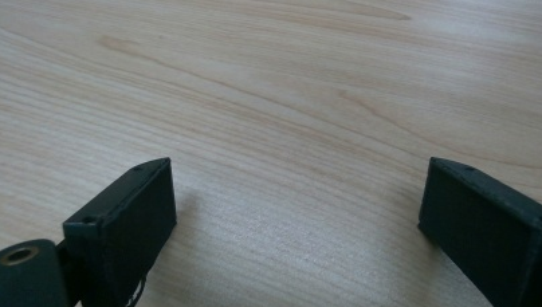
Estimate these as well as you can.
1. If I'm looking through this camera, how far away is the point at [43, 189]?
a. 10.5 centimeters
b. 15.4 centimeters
a
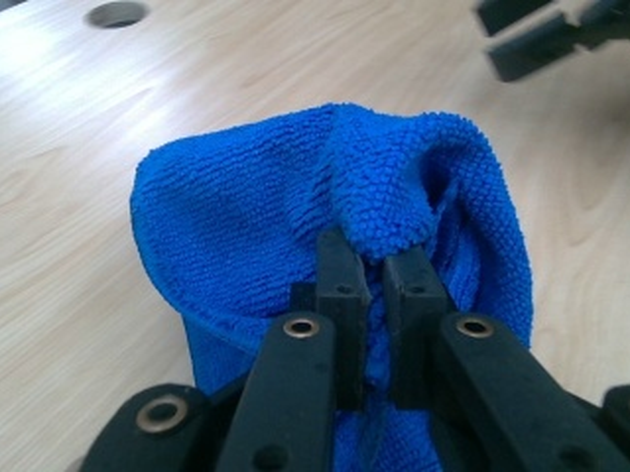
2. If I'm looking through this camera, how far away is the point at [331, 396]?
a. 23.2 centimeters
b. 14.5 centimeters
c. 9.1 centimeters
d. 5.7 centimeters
d
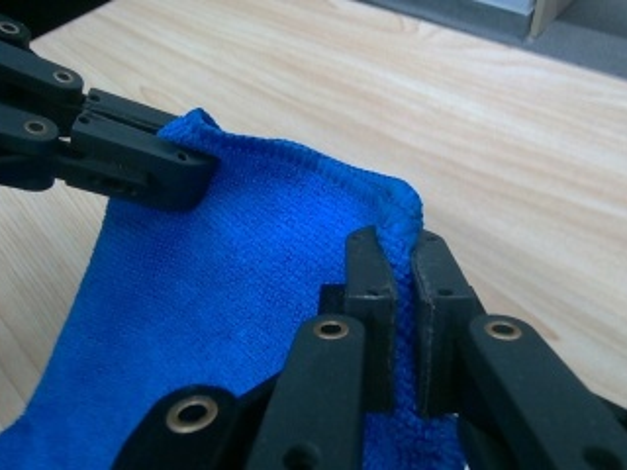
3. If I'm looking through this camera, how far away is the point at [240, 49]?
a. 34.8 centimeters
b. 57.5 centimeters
a
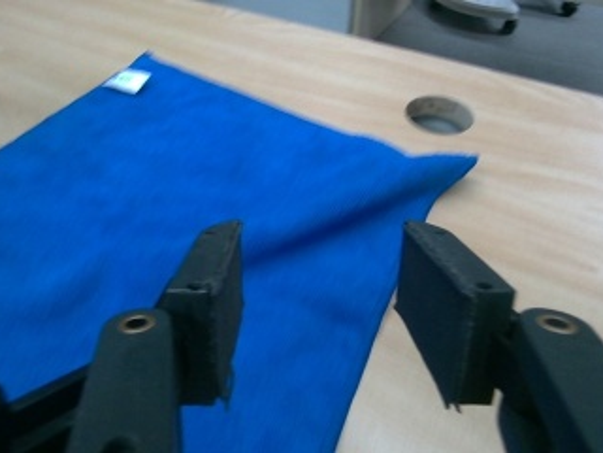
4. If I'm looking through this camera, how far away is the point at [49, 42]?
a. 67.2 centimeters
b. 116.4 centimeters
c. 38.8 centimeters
c
